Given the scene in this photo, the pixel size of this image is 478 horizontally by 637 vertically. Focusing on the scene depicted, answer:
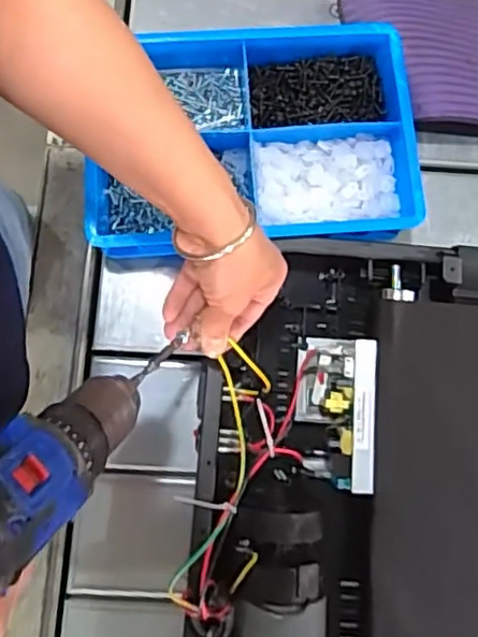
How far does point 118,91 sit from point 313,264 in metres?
0.313

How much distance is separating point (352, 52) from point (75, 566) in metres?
0.536

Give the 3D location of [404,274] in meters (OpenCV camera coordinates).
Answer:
(0.149, -0.045, 0.590)

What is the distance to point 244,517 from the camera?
21.39 inches

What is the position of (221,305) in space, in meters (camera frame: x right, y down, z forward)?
(-0.012, -0.014, 0.462)

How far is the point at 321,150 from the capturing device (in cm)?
60.3

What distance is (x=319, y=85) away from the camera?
1.989 feet

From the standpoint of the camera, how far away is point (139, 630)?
635 millimetres

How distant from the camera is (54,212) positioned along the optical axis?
632 millimetres

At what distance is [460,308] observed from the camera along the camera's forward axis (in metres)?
0.577

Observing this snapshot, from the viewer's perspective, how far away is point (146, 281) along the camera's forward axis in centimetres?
62.7

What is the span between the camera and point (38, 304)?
2.062 ft

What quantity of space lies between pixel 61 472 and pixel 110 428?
5.5 centimetres

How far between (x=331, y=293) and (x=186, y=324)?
176mm

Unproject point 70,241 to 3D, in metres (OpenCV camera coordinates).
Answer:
(-0.166, -0.080, 0.627)

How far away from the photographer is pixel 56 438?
357 millimetres
